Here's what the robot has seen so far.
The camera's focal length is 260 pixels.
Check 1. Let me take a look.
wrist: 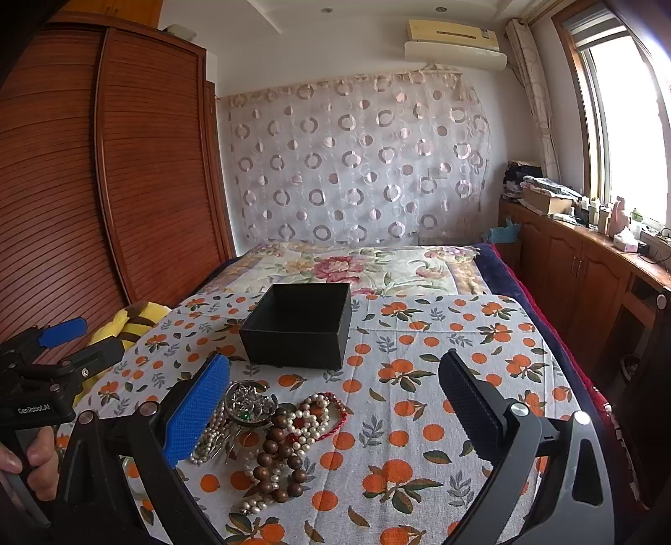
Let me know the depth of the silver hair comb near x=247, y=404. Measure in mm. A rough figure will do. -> The picture puts the silver hair comb near x=247, y=404 at a depth of 245 mm.
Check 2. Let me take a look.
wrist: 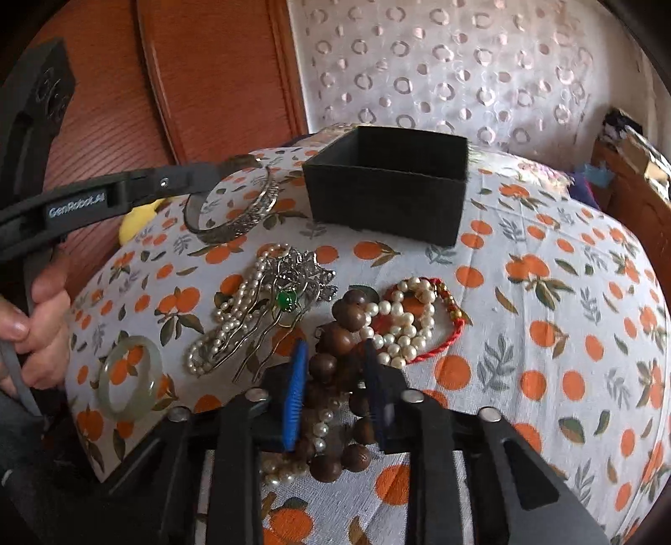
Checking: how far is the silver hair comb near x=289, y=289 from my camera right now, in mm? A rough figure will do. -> The camera is separated from the silver hair comb near x=289, y=289 by 160 mm.
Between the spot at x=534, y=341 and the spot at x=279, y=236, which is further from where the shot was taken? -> Of the two, the spot at x=279, y=236 and the spot at x=534, y=341, the farther is the spot at x=279, y=236.
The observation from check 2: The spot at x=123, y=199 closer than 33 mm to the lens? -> no
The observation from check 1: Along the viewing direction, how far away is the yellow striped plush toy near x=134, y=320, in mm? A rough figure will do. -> Measured from the camera, the yellow striped plush toy near x=134, y=320 is 550 mm away.
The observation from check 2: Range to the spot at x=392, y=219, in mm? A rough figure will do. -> The distance between the lens and the spot at x=392, y=219 is 190 mm.
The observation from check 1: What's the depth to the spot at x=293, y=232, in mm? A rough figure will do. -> The z-distance from the camera to the spot at x=293, y=232 is 2312 mm.
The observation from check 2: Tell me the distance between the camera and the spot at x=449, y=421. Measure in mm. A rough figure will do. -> The camera sees the spot at x=449, y=421 at a depth of 63 mm.
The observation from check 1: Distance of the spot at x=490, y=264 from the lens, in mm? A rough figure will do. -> Looking through the camera, the spot at x=490, y=264 is about 1132 mm away.
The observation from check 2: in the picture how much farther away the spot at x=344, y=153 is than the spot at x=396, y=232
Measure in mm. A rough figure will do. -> Relative to the camera, the spot at x=344, y=153 is deeper than the spot at x=396, y=232 by 44 mm.
